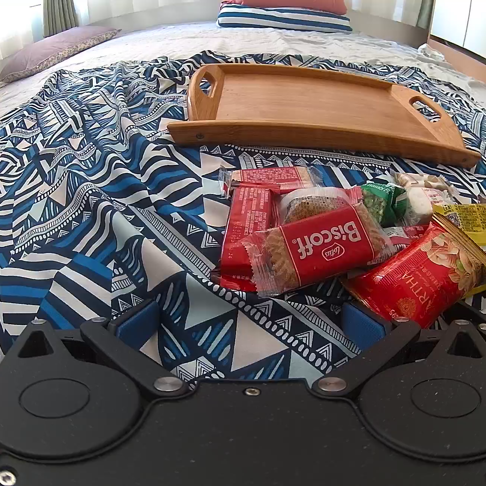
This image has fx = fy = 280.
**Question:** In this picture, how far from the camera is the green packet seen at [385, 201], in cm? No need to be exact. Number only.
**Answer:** 17

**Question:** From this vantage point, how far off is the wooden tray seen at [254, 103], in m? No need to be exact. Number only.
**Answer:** 0.32

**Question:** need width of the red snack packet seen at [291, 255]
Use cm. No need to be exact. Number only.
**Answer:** 3

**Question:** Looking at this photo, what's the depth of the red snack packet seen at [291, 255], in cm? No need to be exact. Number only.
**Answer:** 15

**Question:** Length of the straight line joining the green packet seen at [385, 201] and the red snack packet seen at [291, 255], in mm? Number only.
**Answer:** 82

